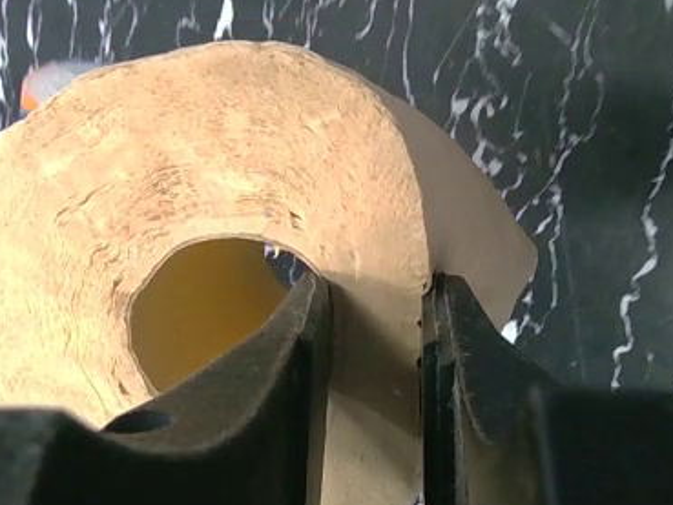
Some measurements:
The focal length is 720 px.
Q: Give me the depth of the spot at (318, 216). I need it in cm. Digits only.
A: 13.6
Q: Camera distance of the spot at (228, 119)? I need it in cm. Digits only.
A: 13.6
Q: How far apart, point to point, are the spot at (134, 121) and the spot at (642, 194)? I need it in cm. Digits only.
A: 21.8
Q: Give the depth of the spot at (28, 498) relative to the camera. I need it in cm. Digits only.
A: 3.9
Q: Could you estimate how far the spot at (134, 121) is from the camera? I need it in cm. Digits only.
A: 14.1
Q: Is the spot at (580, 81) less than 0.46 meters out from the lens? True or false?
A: True
